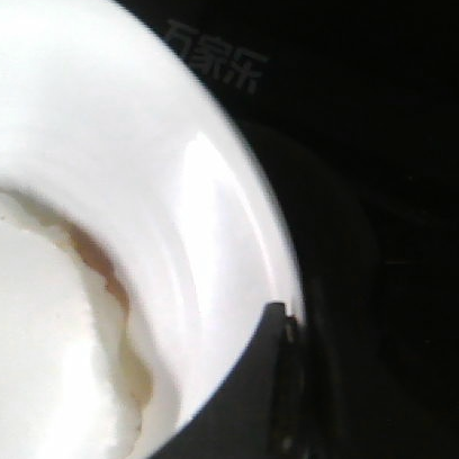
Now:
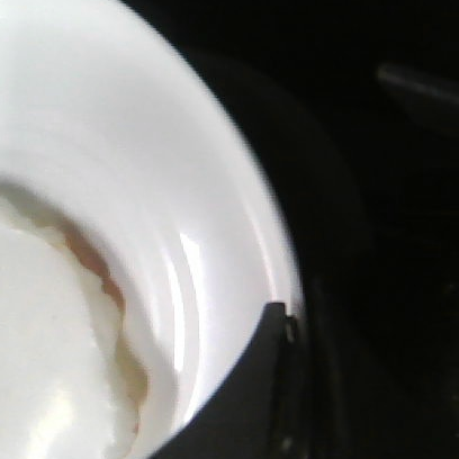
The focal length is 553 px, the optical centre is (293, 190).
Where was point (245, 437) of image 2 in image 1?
on the gripper
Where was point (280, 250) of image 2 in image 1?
moved
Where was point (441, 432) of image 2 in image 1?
on the gripper
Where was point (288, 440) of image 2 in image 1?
on the gripper
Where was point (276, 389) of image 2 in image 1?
on the gripper
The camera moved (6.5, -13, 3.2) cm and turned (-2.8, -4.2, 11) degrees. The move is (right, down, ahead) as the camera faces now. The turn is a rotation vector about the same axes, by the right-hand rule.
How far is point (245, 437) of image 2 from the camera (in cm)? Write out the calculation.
Same point in image 1: it moves with the camera, so can't triangulate
Depth ≈ 6.8 cm
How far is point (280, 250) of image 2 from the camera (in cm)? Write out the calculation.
Same point in image 1: it moved, so can't triangulate
Depth ≈ 12.1 cm
